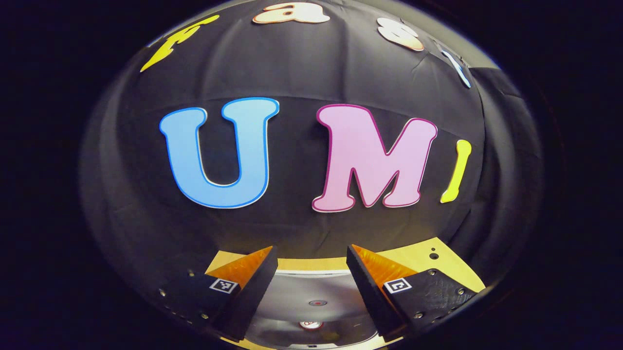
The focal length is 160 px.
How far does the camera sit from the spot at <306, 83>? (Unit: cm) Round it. Roughly 27cm.
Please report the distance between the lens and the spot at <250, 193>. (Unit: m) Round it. The spot at <250, 193> sits about 0.35m away.
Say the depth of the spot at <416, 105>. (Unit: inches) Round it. 12in.
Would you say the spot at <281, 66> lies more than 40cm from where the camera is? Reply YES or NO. NO
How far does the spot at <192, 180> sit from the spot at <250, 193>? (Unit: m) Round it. Looks like 0.16m.
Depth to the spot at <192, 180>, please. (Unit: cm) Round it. About 31cm.
